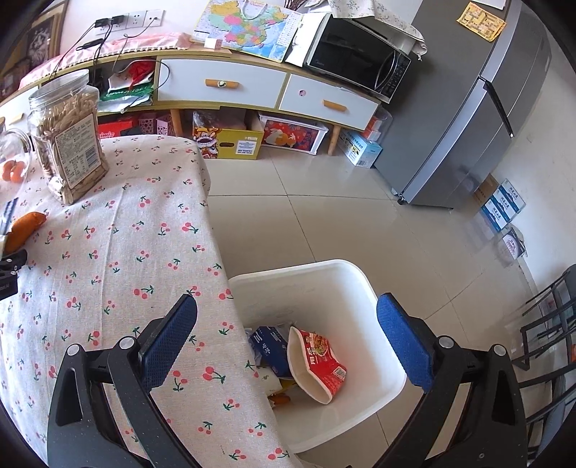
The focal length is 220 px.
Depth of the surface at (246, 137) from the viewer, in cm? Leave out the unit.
78.7
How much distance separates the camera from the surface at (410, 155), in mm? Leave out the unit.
947
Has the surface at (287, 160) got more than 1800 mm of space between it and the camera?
nope
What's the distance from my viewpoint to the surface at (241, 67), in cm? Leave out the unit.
61.0
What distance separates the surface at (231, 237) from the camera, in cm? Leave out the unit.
61.2
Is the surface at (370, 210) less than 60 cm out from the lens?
nope
